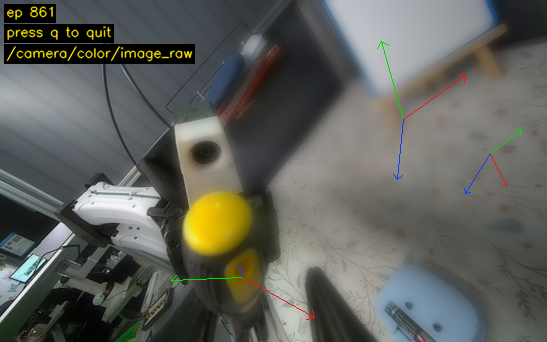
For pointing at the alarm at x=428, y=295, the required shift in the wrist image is down.
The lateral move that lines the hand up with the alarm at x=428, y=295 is 20.4 centimeters right.
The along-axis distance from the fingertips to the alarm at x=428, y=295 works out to 8.6 centimeters.
